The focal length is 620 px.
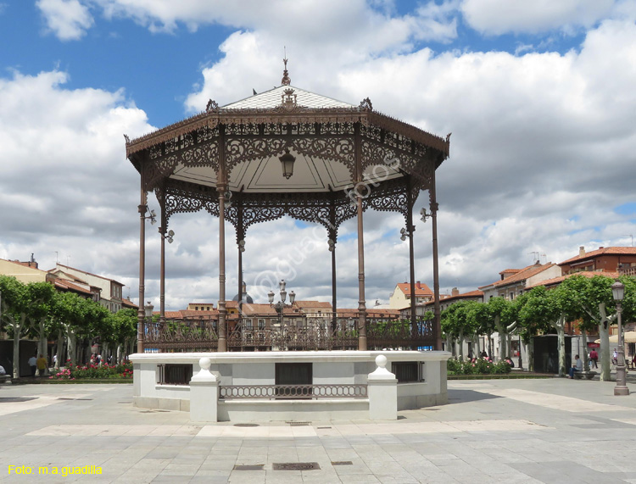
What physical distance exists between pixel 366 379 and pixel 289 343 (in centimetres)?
215

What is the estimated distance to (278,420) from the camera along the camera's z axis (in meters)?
14.8

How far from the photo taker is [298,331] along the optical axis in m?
15.9

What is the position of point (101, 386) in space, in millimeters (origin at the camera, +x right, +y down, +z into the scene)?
(-10080, 6746, 29016)

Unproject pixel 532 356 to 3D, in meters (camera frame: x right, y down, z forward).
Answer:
(13.85, 7.41, 40.34)

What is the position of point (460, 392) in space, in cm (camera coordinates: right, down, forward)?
(528, 558, 2320)

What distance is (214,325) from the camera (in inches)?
656

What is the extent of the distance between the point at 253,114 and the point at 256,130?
79 centimetres

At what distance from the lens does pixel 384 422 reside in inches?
557

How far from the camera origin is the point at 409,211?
2062cm

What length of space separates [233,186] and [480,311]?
2852cm

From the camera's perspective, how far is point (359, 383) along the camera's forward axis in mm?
15266

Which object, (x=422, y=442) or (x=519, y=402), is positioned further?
(x=519, y=402)

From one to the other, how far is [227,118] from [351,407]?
793 cm

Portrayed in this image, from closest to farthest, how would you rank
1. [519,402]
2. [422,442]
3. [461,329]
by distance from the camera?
[422,442]
[519,402]
[461,329]

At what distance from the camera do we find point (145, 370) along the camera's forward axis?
57.3 feet

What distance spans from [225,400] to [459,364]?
21.7 meters

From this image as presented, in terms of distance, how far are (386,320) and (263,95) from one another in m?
7.79

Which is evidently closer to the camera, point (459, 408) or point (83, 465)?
point (83, 465)

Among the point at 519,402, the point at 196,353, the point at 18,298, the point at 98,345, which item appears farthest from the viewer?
the point at 98,345

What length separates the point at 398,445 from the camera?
11.1 m

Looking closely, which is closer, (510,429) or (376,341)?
(510,429)

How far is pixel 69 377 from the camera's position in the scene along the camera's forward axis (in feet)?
108
